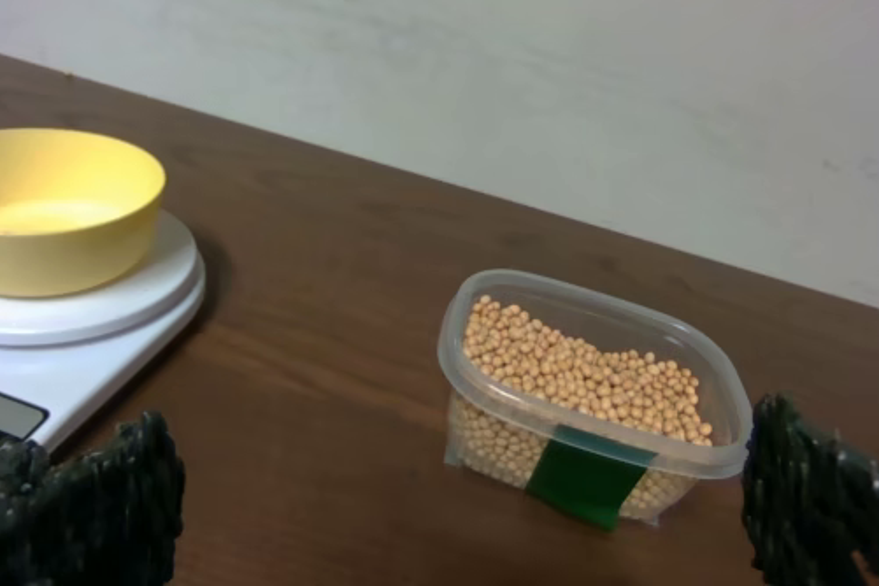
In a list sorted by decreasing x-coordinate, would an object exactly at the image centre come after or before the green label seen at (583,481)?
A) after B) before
A
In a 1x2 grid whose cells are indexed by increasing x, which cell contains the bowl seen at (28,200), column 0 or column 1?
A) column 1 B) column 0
B
